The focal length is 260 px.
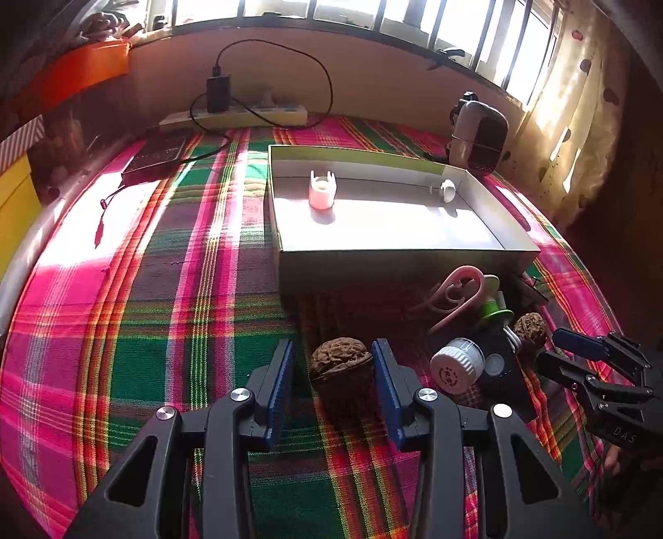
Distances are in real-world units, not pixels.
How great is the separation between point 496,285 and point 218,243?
0.199m

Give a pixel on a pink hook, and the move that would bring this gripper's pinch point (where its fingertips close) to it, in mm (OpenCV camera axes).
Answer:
[474,295], offset (88, -26, 10)

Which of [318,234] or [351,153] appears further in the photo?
[351,153]

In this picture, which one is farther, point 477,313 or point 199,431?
point 477,313

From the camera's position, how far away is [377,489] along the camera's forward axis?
0.289ft

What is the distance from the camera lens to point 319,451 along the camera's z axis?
0.322 feet

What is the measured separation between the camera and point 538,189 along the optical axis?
23.22 inches

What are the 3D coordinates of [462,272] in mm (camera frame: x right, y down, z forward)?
(78, -6, 139)

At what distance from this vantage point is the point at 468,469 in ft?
0.313

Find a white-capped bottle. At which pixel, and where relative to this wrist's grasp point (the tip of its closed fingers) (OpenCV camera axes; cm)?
(455, 364), offset (6.2, 0.7, -1.8)

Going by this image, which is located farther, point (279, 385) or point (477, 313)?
point (477, 313)

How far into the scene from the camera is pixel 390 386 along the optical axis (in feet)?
0.274

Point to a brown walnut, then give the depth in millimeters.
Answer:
(340,361), 109 millimeters

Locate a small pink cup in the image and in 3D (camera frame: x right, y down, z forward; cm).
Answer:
[321, 193], at (-0.8, -7.2, 19.8)

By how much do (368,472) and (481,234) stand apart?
251mm

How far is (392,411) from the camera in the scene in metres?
0.075

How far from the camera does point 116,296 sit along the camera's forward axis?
125 millimetres

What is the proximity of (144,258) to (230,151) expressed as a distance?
0.191 metres

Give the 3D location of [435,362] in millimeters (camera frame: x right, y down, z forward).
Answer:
(56, 44, 125)

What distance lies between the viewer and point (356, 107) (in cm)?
47.1

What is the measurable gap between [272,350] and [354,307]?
0.183 ft
